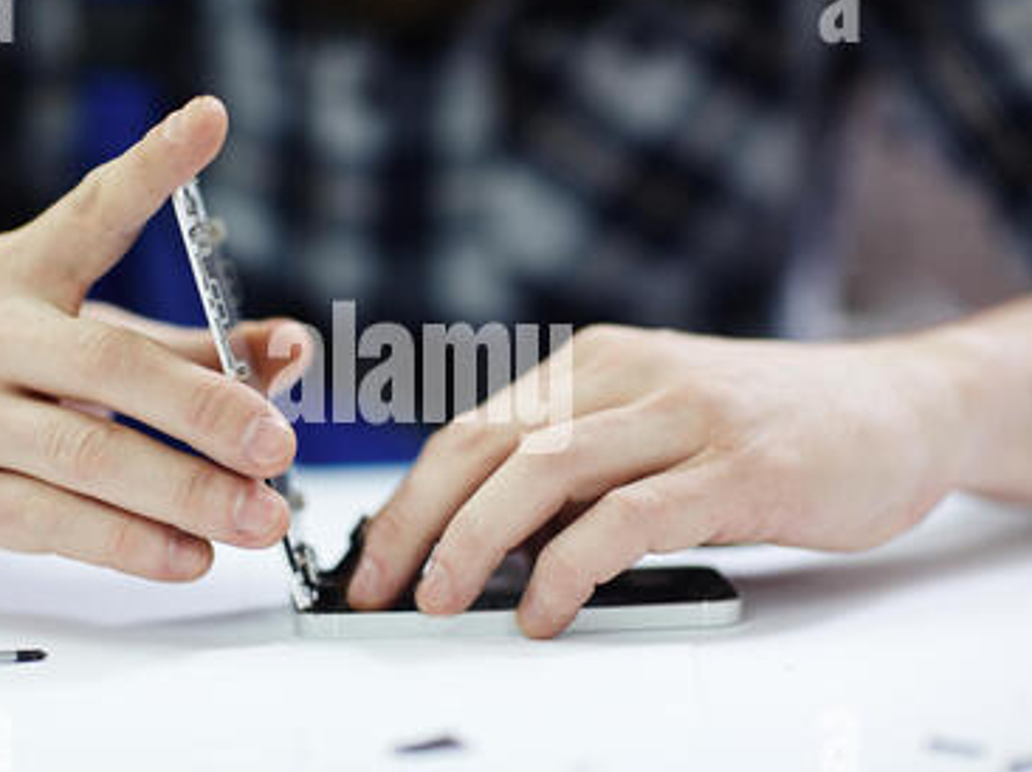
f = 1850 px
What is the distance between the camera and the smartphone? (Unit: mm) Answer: Looks like 524 millimeters.
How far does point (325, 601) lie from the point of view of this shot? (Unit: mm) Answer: It's about 519 millimeters away.
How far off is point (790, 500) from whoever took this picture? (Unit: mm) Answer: Maybe 523 millimeters.
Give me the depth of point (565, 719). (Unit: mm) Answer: 456 millimeters from the camera.
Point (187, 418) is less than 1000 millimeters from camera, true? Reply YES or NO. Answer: YES
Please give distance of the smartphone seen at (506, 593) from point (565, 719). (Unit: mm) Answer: Close to 74 millimeters.
